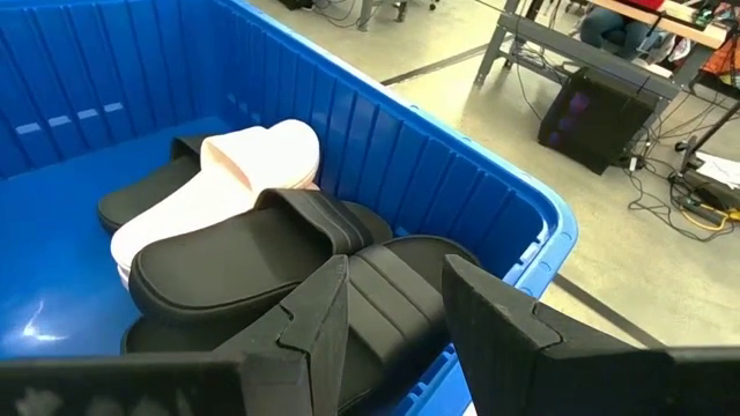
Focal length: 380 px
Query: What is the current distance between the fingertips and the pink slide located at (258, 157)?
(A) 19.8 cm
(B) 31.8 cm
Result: (B) 31.8 cm
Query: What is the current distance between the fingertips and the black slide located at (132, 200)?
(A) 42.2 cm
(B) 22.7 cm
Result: (A) 42.2 cm
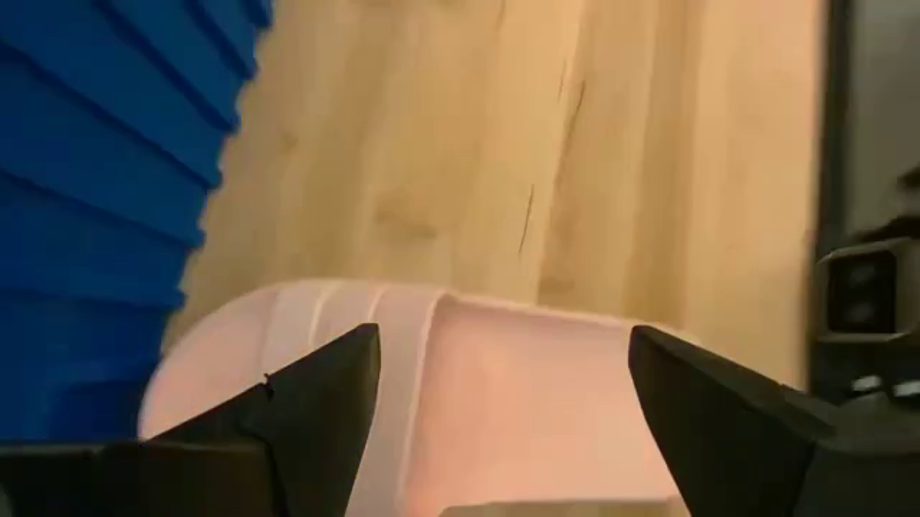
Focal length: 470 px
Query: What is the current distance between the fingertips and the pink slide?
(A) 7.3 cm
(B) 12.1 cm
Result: (B) 12.1 cm
